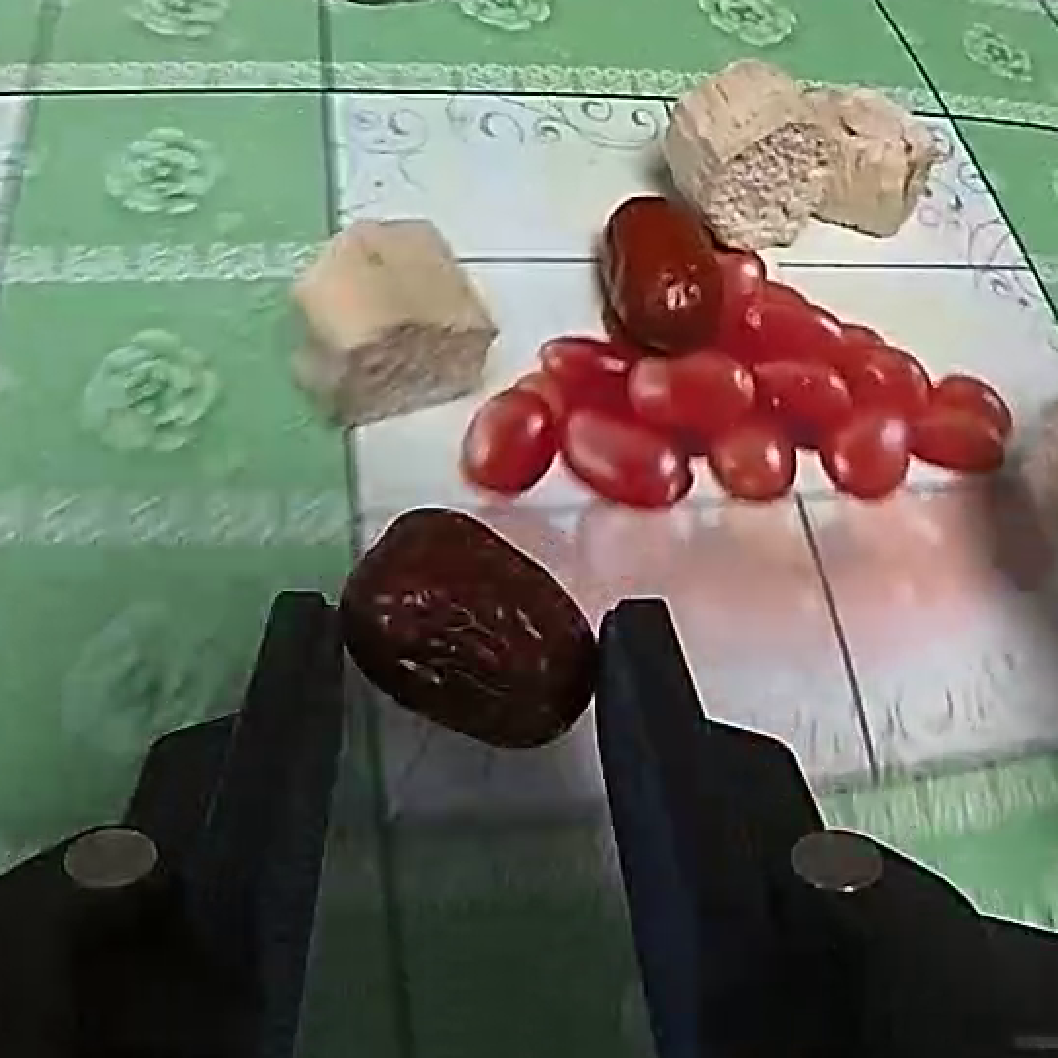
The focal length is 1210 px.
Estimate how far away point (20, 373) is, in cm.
17.9
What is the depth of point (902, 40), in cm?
27.0
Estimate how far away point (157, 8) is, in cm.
24.1
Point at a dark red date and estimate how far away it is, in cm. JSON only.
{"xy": [461, 631], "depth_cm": 11.5}
